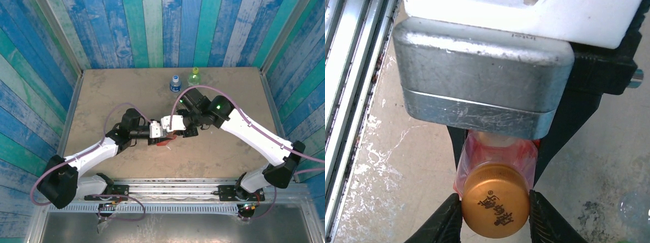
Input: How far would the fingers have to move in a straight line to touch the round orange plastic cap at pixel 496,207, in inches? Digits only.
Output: 0.3
